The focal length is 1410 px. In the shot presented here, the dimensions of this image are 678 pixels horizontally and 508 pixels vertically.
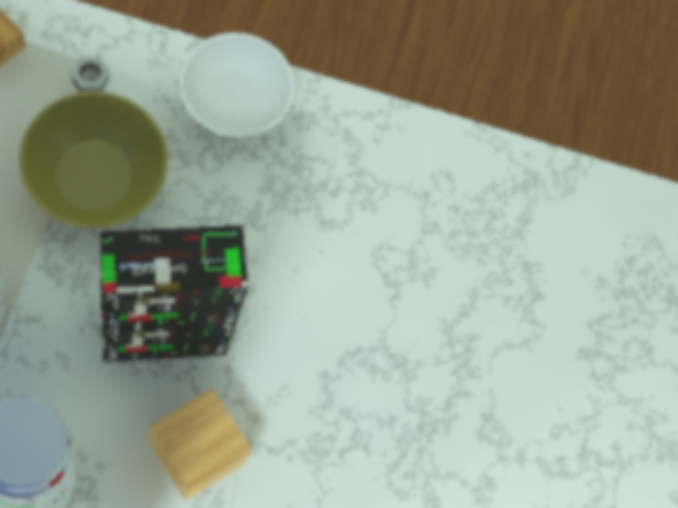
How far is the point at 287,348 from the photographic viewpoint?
1.010m

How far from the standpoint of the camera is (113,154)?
103.2 cm

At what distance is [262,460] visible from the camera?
982 mm

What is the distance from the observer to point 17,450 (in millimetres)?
827

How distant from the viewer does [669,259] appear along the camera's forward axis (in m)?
1.079
